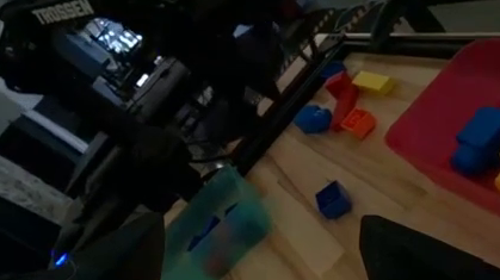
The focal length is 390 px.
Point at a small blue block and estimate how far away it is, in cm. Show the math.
Pixel: (334, 201)
Endpoints: (319, 209), (347, 192)
Apparent size = √((347 - 319)² + (209 - 192)²) = 33 px
Physical size ≈ 3.6 cm
Distance from the camera = focal length · physical size / apparent size = 390 · 3.6 / 33 = 42.5 cm
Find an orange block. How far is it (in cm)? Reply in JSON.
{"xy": [358, 123], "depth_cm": 48.7}
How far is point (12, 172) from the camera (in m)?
4.420
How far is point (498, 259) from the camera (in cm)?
28.4
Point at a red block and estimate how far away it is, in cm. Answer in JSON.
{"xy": [347, 99], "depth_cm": 55.6}
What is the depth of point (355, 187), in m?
0.454
